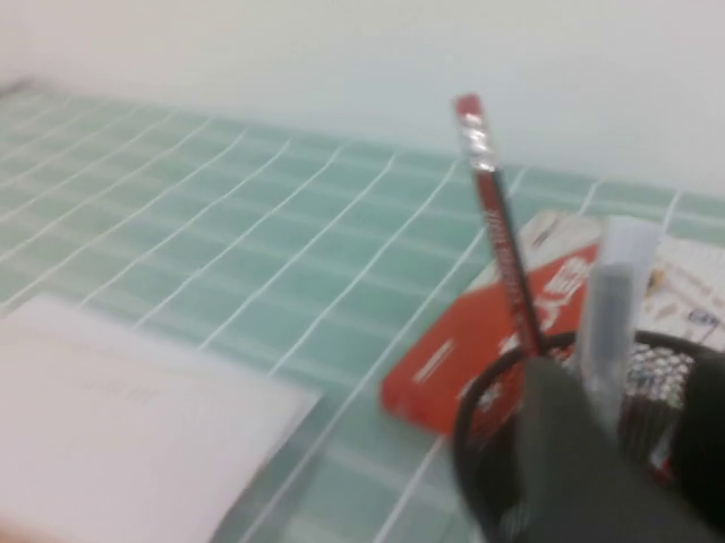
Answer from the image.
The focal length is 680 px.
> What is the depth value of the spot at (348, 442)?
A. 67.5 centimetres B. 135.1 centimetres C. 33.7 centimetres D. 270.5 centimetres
C.
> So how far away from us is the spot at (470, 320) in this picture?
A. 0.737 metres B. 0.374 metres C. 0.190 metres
B.
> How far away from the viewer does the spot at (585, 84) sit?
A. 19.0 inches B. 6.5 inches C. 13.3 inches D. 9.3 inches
A.
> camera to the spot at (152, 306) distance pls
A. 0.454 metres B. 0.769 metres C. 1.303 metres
A.
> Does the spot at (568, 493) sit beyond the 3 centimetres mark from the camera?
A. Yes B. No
A.
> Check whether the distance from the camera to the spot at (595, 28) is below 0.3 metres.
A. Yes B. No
B.
